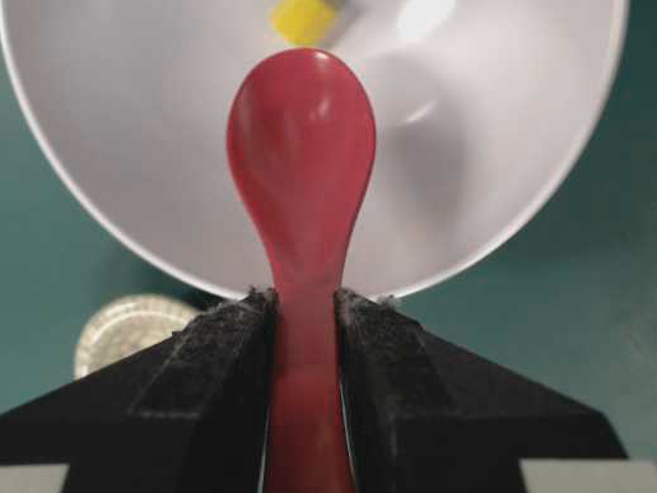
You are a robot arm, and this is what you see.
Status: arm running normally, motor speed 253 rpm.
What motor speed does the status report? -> The reported motor speed is 253 rpm.
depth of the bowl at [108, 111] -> 0.226m
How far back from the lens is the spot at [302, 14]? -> 0.240m
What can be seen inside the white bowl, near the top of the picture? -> A small yellow object is in the bowl.
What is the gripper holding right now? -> It is holding a red spoon-shaped object between its black fingers.
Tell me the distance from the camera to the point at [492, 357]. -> 0.285m
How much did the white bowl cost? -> I can't tell the bowl's price from a photo.
